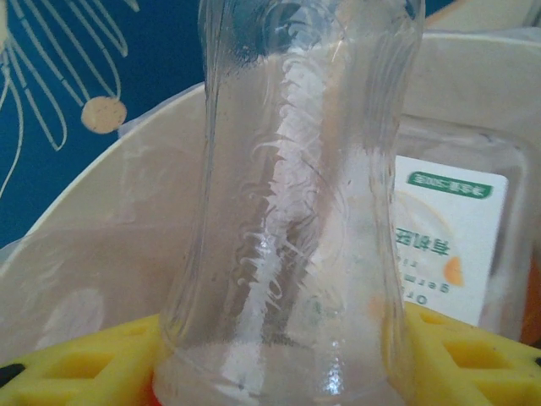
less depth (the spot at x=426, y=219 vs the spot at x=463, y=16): The spot at x=426, y=219.
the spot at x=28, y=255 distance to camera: 113 millimetres.
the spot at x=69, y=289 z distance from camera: 128 millimetres.
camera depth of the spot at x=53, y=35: 224 millimetres.
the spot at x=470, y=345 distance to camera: 69 millimetres.
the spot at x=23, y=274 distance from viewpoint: 112 millimetres.
